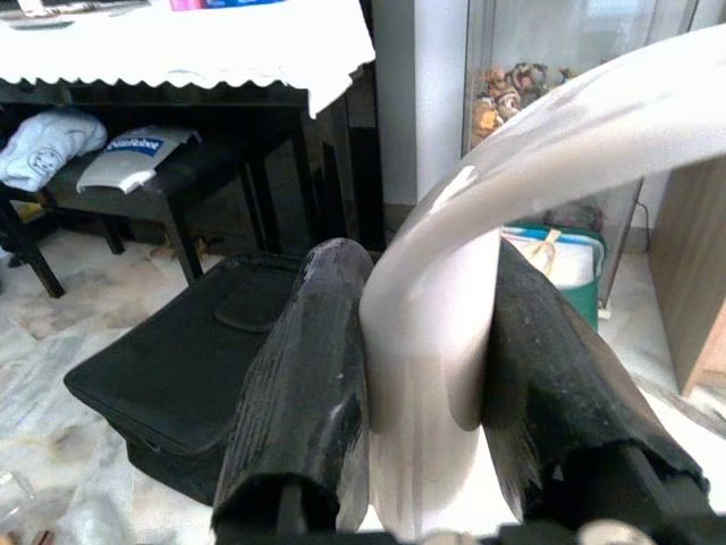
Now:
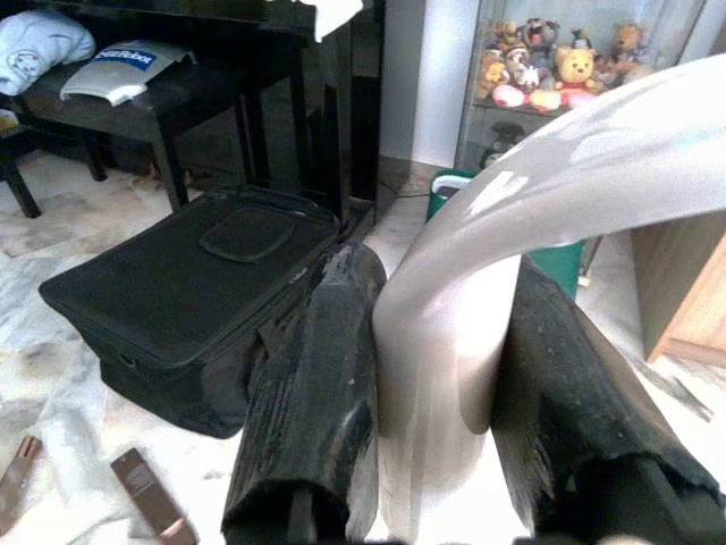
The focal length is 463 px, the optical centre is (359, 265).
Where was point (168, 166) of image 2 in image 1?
[180, 242]
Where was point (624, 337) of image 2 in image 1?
[655, 371]
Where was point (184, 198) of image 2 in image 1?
[197, 269]
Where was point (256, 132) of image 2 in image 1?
[263, 198]
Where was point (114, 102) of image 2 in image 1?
[126, 190]
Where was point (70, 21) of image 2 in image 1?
[84, 115]
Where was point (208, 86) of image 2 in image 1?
[213, 162]
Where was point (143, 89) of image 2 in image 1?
[152, 174]
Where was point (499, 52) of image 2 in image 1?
[491, 100]
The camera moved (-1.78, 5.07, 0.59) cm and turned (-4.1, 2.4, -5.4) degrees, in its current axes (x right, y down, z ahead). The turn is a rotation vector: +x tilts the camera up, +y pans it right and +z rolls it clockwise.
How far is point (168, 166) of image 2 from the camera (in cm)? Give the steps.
Match in image 1: (180, 242)
Lens distortion: small
With the camera's turn undone = (180, 242) rotated by (4.1, -2.4, 5.4) degrees = (161, 190)
Disparity in y = 190 − 166 = 24 px
Pixels from centre = 190 − 265 = -75 px
Depth = (focal length × move down − pixels from centre × move ahead) / disparity = (463 × 5.07 − (-75) × 0.59) / 24 = (2347.41 − (-44.25)) / 24 = 2391.66 / 24 = 99.7 cm
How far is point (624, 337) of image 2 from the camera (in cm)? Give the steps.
Match in image 1: (655, 371)
Lens distortion: small
With the camera's turn undone = (655, 371) rotated by (4.1, -2.4, 5.4) degrees = (615, 360)
Disparity in y = 360 − 337 = 23 px
Pixels from centre = 360 − 265 = 95 px
Depth = (focal length × move down − pixels from centre × move ahead) / disparity = (463 × 5.07 − 95 × 0.59) / 23 = (2347.41 − 56.05) / 23 = 2291.36 / 23 = 99.6 cm
